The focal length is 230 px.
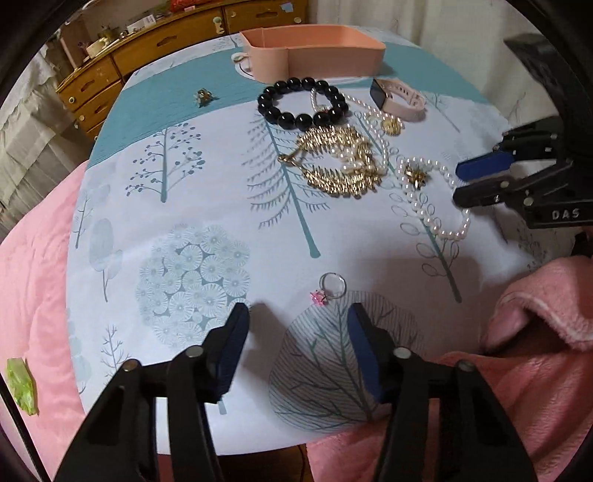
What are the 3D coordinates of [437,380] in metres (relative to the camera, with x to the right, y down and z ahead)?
(0.052, 0.047, 0.062)

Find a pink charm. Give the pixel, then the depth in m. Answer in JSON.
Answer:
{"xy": [331, 288], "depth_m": 0.134}

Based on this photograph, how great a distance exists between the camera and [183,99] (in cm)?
21.3

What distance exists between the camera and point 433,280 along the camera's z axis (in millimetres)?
133

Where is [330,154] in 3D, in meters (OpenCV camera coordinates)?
(0.028, -0.078, 0.168)

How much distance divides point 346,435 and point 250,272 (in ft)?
0.390

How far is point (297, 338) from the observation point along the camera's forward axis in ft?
0.409

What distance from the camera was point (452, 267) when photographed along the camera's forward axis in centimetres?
13.6

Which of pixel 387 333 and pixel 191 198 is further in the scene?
pixel 191 198

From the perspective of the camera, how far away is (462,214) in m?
0.150

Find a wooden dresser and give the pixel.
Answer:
(156, 48)

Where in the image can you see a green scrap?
(20, 386)

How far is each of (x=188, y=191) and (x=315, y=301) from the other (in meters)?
0.126

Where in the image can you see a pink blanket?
(30,282)

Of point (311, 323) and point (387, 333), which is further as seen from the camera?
point (311, 323)

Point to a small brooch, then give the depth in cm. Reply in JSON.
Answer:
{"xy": [203, 97], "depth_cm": 19.4}

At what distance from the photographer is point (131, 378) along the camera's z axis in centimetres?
5.6

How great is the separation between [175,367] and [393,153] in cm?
20.7

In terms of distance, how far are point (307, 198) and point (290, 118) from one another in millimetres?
80

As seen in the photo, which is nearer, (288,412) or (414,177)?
(288,412)

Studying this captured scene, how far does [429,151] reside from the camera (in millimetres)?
173

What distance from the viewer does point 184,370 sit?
2.53 inches
